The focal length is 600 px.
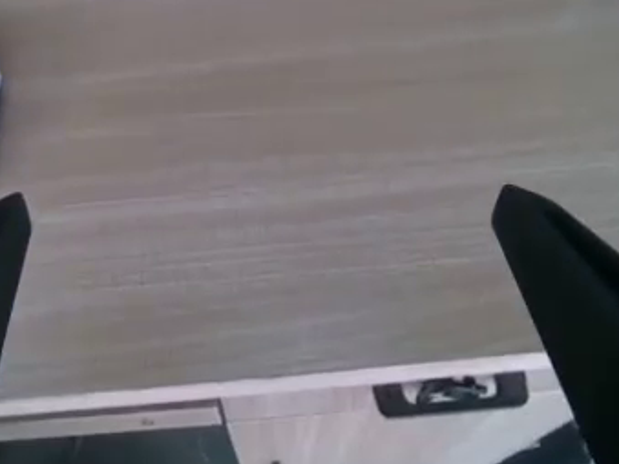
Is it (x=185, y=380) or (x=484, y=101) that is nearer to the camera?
(x=185, y=380)

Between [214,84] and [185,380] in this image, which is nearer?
[185,380]

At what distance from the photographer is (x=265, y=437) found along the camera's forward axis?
510mm

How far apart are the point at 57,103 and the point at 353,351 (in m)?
0.266

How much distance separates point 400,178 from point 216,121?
12.8cm

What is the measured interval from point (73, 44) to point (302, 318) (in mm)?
284

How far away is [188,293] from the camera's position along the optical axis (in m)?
0.328

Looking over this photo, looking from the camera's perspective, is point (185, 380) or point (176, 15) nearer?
point (185, 380)

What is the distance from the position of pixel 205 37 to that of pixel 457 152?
0.206 meters

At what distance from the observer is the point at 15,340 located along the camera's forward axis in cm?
29.9

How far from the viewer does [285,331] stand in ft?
1.066

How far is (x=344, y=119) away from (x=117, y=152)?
6.10 inches

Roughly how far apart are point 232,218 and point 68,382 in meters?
0.135

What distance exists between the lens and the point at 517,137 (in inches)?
16.67

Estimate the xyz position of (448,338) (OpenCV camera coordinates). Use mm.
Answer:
(73, 58, 338)

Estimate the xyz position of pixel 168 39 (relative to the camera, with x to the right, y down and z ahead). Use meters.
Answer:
(-0.109, -0.150, 0.450)

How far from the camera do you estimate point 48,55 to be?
1.410 feet

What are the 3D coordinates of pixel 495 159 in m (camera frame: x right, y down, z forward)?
(0.118, -0.047, 0.412)

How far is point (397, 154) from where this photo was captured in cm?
40.4

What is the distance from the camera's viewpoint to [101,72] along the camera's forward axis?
423 mm

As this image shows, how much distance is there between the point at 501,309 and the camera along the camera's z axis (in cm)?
35.3
